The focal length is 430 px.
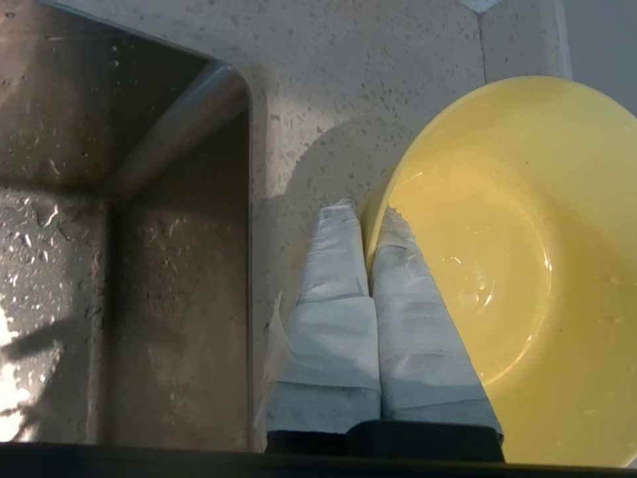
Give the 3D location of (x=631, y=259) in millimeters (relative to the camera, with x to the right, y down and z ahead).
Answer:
(137, 9, 185)

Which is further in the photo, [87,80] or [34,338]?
[34,338]

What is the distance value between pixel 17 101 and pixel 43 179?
113 millimetres

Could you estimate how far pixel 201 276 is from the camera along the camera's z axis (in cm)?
21.6

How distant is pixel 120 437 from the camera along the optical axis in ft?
0.989

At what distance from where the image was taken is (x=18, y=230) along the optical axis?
0.317 metres

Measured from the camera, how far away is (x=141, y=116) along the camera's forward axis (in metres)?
0.224

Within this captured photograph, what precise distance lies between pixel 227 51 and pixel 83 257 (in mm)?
236

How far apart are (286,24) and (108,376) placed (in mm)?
281

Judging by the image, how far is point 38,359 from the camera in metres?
0.312

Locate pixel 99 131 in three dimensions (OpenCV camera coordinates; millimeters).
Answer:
(-122, -60, 237)

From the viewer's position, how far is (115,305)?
32.8 centimetres

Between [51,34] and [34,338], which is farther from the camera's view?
[34,338]

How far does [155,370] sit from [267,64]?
0.188 metres

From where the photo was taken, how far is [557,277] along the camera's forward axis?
0.659 feet

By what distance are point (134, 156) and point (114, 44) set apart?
110mm

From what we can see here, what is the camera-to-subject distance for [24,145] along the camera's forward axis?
250mm

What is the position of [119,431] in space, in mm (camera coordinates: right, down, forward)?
(-142, 138, 304)

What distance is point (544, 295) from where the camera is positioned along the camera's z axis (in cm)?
20.2

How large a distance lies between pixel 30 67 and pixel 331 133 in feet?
0.434

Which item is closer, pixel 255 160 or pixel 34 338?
pixel 255 160
